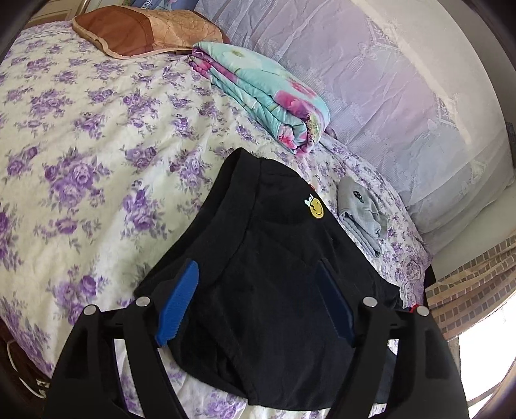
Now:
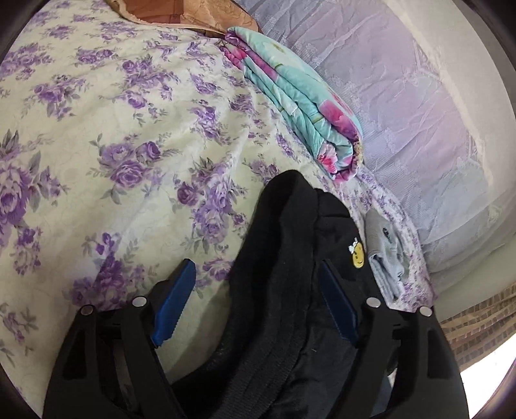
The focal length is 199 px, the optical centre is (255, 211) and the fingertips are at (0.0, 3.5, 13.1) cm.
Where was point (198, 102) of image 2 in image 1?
[175, 116]
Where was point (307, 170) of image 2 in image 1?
[265, 148]
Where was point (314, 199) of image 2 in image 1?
[257, 164]
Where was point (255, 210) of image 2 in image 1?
[218, 176]
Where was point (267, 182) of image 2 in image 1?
[225, 159]
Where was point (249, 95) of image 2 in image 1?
[213, 101]
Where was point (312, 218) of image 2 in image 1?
[255, 176]
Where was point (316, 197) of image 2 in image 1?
[258, 162]
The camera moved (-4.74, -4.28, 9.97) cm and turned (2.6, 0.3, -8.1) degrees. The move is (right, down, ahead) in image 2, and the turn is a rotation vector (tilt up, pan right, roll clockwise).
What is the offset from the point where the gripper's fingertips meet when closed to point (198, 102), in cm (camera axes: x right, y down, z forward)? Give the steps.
Match in image 1: (175, 116)
Lens distortion: too large to triangulate
Estimated depth ≈ 17.6 cm
Right of the camera ≈ -5.9 cm
Down from the camera ≈ -11.2 cm
Offset = (right, down, depth) − fingertips = (-5.9, -11.2, 17.6) − (0.0, 3.5, 13.1) = (-5.9, -14.7, 4.5) cm
Between the fingers? no
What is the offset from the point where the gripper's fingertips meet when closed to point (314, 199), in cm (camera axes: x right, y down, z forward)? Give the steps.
Match in image 1: (257, 164)
Lens distortion: small
With the camera's turn undone = (257, 164) rotated by (-2.6, -0.3, 8.1) degrees = (262, 174)
Shift in x = 262 − 314 = -52 px
Pixels from centre = 262 − 255 = 7 px
Depth = (focal length × move right − pixels from centre × move ahead) ÷ shift = (199 × (-4.74) − 7 × 9.97) ÷ (-52) = (-943.26 − 69.79) ÷ (-52) = -1013.05 ÷ (-52) = 19.5 cm
Right of the camera ≈ 5.9 cm
Down from the camera ≈ -1.2 cm
Offset = (right, down, depth) − fingertips = (5.9, -1.2, 19.5) − (0.0, 3.5, 13.1) = (5.9, -4.7, 6.4) cm
Between the fingers? no
